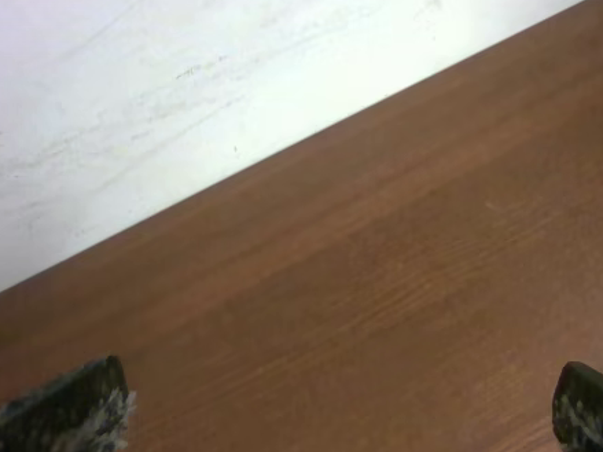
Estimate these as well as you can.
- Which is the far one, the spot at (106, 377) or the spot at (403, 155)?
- The spot at (403, 155) is further.
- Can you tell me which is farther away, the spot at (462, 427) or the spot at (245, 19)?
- The spot at (245, 19) is the more distant one.
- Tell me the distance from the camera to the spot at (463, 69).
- 54.1cm, roughly.
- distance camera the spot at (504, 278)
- 39.4cm or so.
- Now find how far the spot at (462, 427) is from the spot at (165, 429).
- Approximately 25.9cm.
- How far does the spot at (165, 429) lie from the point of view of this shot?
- About 41.3cm.
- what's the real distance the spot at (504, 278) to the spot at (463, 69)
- It comes to 28.6cm.
